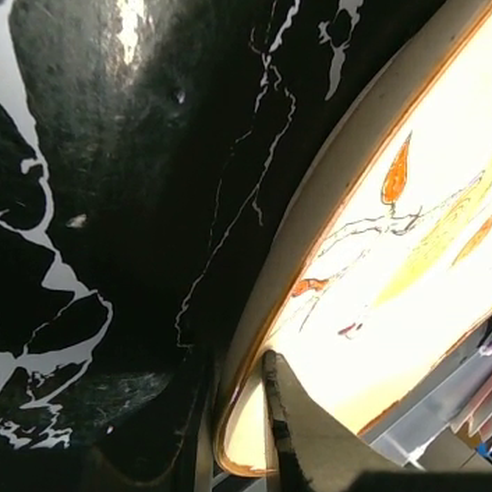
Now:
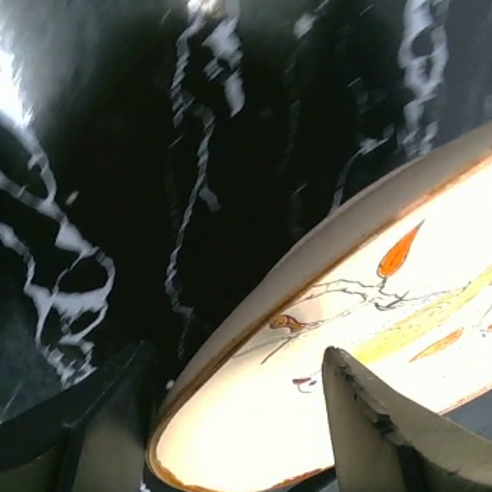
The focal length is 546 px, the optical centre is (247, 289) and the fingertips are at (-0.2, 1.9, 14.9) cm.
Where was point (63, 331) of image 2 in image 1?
[28, 395]
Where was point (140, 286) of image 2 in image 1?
[130, 333]
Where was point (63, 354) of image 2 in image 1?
[18, 425]
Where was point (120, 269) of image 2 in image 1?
[117, 314]
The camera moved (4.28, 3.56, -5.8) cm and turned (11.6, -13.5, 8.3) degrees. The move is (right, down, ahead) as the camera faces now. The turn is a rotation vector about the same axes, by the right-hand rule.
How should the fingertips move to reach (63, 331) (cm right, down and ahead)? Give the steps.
Match in image 1: (28, 395)
Lens distortion: small
Without the rotation = (28, 395) rotated by (-11.6, 13.5, -8.3) degrees = (183, 528)
Shift in y = 528 - 331 = 197 px
Pixels from centre = 528 - 289 = 239 px
Depth = (focal length * move down - pixels from centre * move ahead) / shift = (546 * 3.56 - 239 * (-5.8)) / 197 = (1943.76 - (-1386.2)) / 197 = 3329.96 / 197 = 16.9 cm
Right of the camera = (x - centre x) * depth / focal length = (63 - 247) * 16.9 / 546 = -5.7 cm
Down from the camera = (y - centre y) * depth / focal length = (331 - 289) * 16.9 / 546 = 1.3 cm
Offset = (right, down, depth) - fingertips = (-5.7, 1.3, 16.9) - (-0.2, 1.9, 14.9) = (-5.5, -0.6, 2.0) cm
Is that point where the fingertips would close? no
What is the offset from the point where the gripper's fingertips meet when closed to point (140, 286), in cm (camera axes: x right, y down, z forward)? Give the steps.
Match in image 1: (130, 333)
Lens distortion: small
Without the rotation = (130, 333) rotated by (-11.6, 13.5, -8.3) degrees = (274, 453)
Shift in y = 453 - 286 = 167 px
Pixels from centre = 453 - 289 = 164 px
Depth = (focal length * move down - pixels from centre * move ahead) / shift = (546 * 3.56 - 164 * (-5.8)) / 167 = (1943.76 - (-951.2)) / 167 = 2894.96 / 167 = 17.3 cm
Right of the camera = (x - centre x) * depth / focal length = (140 - 247) * 17.3 / 546 = -3.4 cm
Down from the camera = (y - centre y) * depth / focal length = (286 - 289) * 17.3 / 546 = -0.1 cm
Offset = (right, down, depth) - fingertips = (-3.4, -0.1, 17.3) - (-0.2, 1.9, 14.9) = (-3.2, -2.0, 2.4) cm
Is that point where the fingertips would close? no
